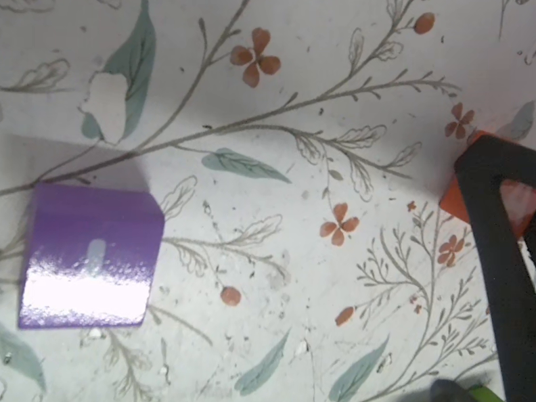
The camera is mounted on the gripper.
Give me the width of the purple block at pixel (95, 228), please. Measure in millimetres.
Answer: 29mm
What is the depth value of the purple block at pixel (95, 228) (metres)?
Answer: 0.103m
